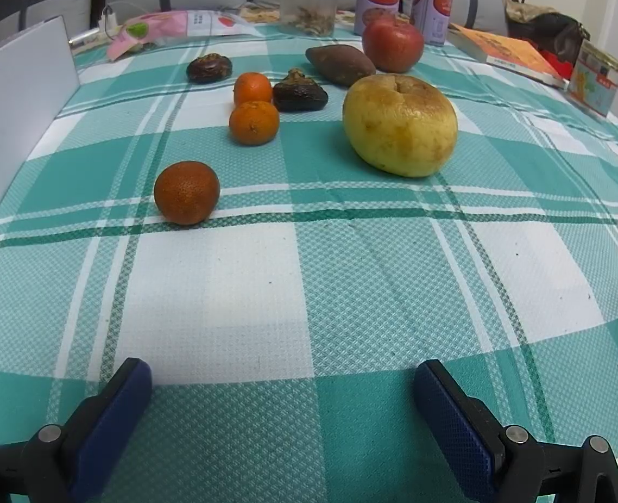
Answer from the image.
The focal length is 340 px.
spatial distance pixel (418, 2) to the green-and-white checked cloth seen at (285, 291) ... 52.5 cm
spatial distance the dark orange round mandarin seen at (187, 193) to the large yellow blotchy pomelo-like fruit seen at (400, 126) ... 10.8 cm
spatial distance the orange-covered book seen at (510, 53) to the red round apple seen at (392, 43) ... 35.1 cm
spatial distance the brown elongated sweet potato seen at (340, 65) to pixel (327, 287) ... 21.3 cm
